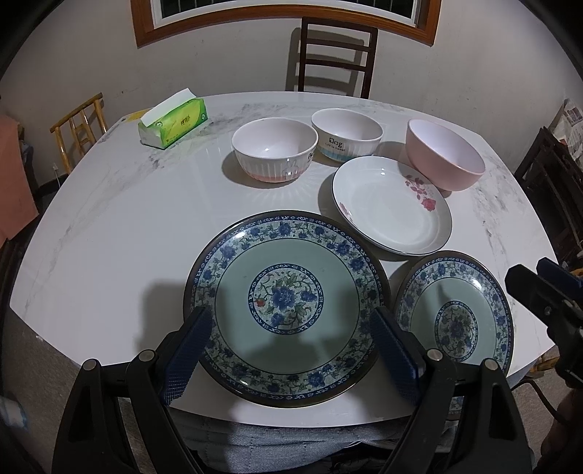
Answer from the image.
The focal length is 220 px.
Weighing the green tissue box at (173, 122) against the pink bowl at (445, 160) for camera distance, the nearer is the pink bowl.
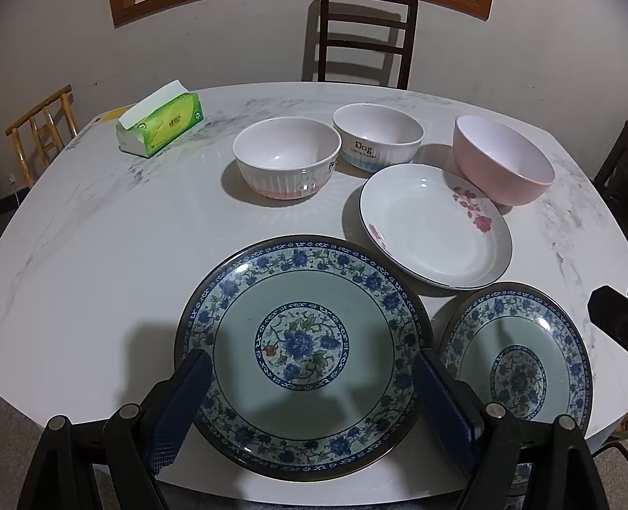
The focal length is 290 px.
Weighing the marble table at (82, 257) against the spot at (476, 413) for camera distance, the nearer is the spot at (476, 413).
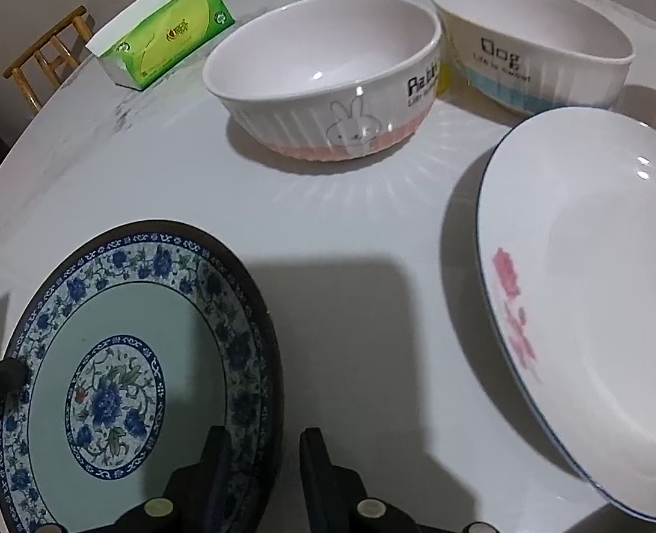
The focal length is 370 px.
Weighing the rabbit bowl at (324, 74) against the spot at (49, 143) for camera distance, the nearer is the rabbit bowl at (324, 74).
